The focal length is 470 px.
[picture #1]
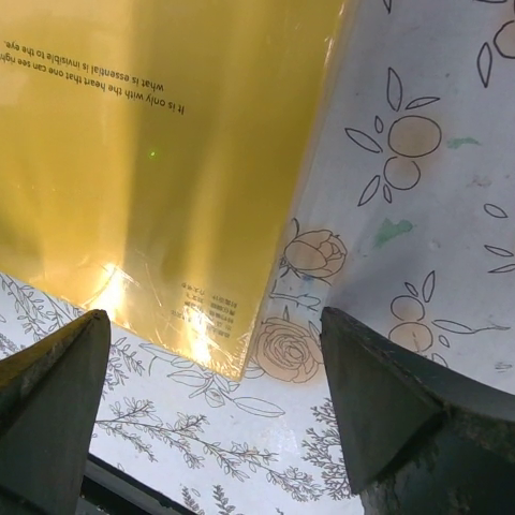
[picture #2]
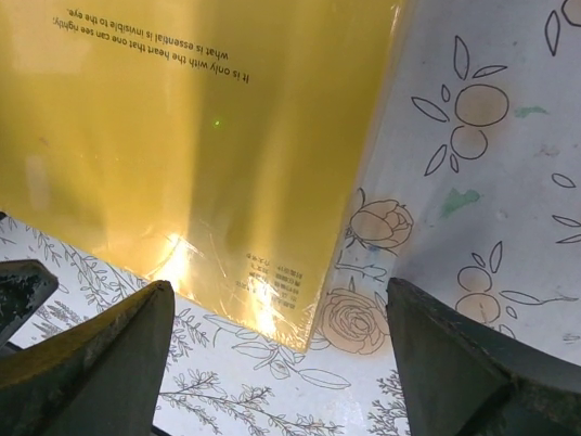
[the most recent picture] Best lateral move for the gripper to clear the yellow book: right.
